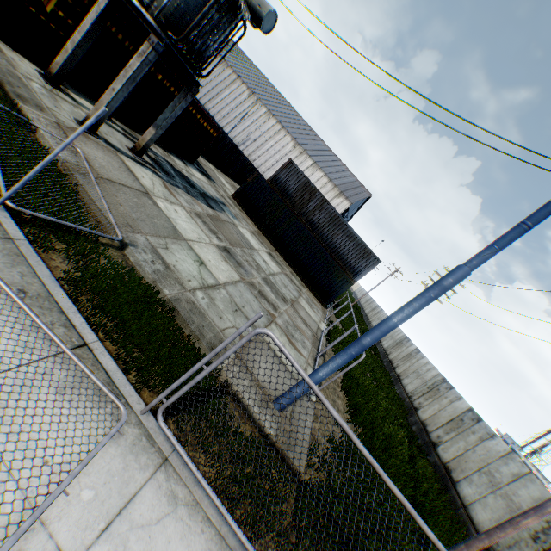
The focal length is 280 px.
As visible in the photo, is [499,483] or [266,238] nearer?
[499,483]

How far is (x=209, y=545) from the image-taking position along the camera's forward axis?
329 cm

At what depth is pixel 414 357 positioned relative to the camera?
2483 centimetres

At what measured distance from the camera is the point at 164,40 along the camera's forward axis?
26.6ft

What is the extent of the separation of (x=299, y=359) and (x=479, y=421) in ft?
38.2

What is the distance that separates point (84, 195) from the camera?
21.1ft

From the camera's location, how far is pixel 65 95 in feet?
30.4

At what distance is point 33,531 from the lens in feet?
7.48

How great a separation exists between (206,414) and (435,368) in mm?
21735

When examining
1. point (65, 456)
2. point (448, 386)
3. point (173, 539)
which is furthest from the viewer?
point (448, 386)

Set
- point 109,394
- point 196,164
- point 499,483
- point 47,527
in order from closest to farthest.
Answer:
point 47,527, point 109,394, point 499,483, point 196,164

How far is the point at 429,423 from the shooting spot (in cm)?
1670

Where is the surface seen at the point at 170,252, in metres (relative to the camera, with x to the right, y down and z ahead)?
(-2.90, -0.63, 7.63)

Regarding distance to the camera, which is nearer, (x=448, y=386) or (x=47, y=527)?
(x=47, y=527)

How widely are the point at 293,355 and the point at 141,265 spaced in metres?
5.89

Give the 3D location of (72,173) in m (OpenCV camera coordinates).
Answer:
(-4.76, -2.40, 6.47)

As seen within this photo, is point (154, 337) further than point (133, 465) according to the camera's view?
Yes

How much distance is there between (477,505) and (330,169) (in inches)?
1959

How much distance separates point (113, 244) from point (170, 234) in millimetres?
2441

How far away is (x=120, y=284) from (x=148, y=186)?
5.86 metres

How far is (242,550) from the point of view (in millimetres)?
3555

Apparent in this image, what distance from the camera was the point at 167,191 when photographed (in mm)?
10977

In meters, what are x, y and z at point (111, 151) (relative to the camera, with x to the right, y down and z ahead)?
(-5.46, -4.11, 9.17)
